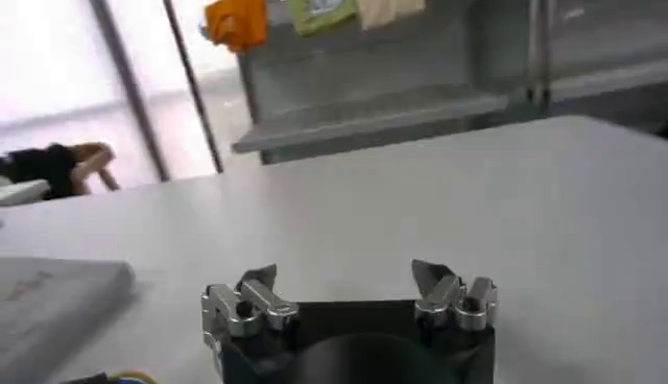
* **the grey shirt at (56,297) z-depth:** 11.3 inches
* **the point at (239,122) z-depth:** 58.6 inches
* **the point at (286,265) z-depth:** 12.1 inches
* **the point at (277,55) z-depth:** 54.4 inches
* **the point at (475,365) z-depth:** 4.9 inches
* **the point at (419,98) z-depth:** 55.3 inches
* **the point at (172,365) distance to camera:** 8.5 inches
